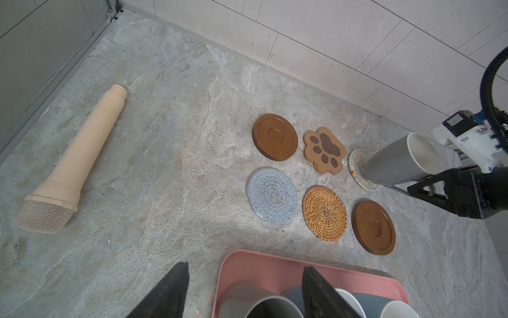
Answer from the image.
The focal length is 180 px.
> how far the grey mug from gripper fingers
39.6 centimeters
